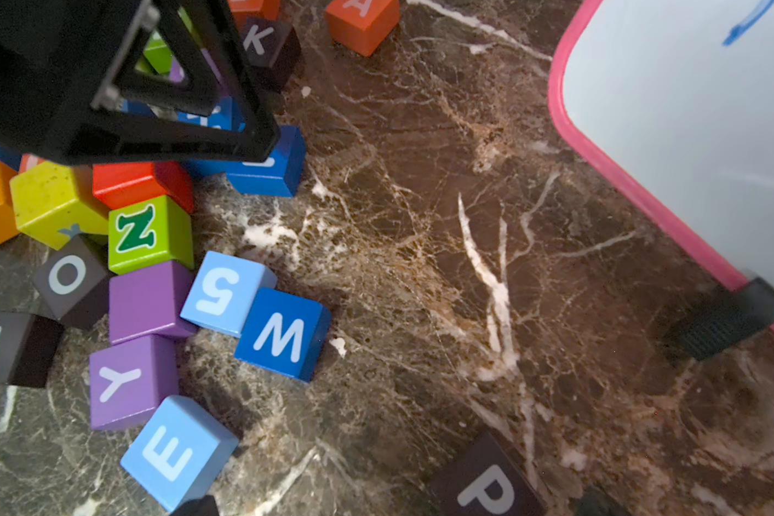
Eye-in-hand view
### Quick one: tapping the yellow block seen at (57,207) to move it farther from the blue block seen at (178,454). right or left side, as seen in the image?
right

### If a divider were set up midway between the blue block seen at (178,454) and the yellow block seen at (57,207), which compartment would the yellow block seen at (57,207) end up in, from the camera's view: left or right?
left

### If the photo were read like a map with north at the top, which of the yellow block seen at (57,207) or the blue block seen at (178,454) would be further north?
the yellow block

### If x were measured leftward from the right edge, which of the whiteboard seen at (758,139) and the image centre would have the higher x, the object or the centre?
the centre

